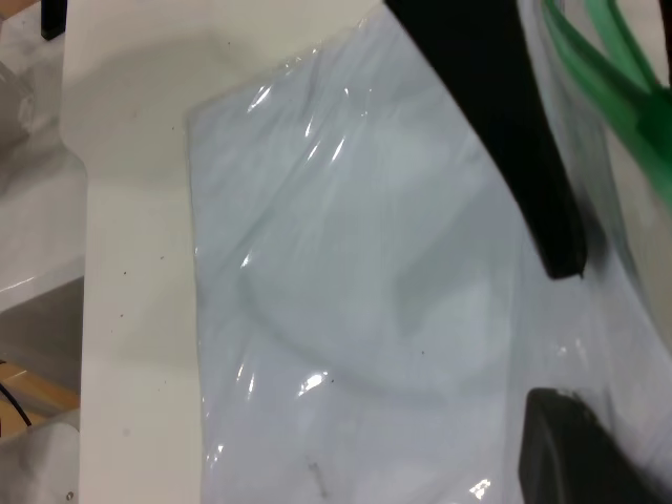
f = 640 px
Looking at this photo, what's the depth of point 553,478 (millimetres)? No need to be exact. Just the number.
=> 94
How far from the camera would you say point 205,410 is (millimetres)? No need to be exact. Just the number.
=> 284
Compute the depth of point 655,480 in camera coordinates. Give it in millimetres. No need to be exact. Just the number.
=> 109
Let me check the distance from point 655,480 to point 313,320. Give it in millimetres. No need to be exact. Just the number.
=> 184
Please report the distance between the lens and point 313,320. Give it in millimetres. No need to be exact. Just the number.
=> 282
